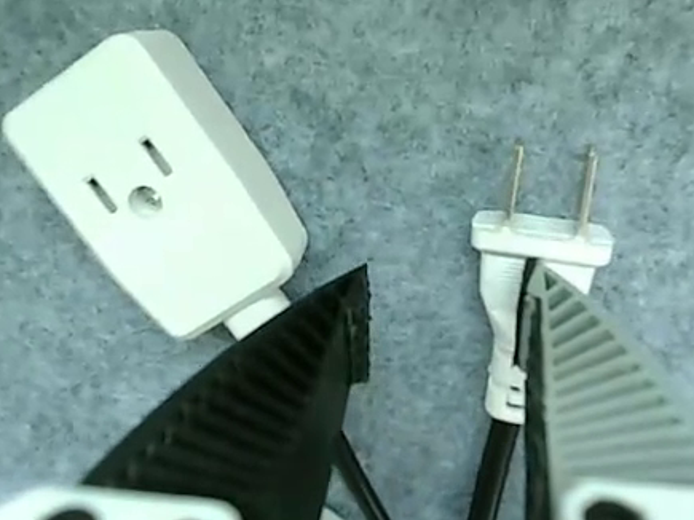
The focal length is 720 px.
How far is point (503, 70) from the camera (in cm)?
13.0
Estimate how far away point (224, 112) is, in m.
0.13
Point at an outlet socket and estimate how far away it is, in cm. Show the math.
Pixel: (152, 181)
Edges: (72, 64), (256, 301)
Apparent size = √((256 - 72)² + (301 - 64)²) = 300 px
Actual size ≈ 5.0 cm
Depth = focal length · actual size / apparent size = 720 · 5.0 / 300 = 12.0 cm
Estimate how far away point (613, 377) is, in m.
0.10
